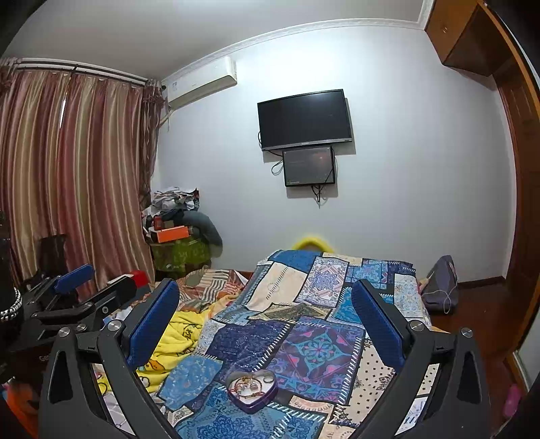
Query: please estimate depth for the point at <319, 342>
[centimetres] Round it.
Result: It's roughly 44 centimetres from the lens.
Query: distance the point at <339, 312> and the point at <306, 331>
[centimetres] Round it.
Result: They're about 19 centimetres apart.
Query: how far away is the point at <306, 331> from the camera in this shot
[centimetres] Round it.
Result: The camera is 49 centimetres from the point at <306, 331>.
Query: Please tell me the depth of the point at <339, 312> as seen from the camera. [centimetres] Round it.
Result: 62 centimetres.
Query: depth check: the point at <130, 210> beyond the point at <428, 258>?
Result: Yes.
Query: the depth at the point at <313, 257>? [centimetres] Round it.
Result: Approximately 100 centimetres.
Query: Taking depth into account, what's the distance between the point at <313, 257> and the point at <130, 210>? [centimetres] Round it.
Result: It comes to 172 centimetres.
